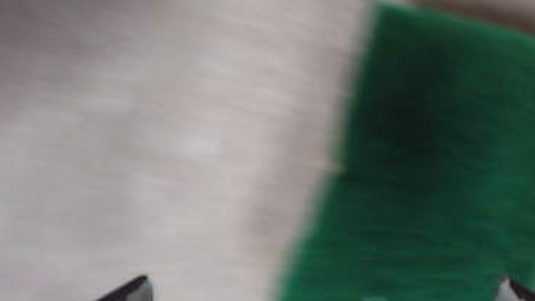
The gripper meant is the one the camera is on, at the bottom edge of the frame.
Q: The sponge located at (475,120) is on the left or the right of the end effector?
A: right
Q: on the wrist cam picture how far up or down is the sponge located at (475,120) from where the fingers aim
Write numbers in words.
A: up by two centimetres
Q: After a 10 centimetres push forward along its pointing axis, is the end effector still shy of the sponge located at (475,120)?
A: no
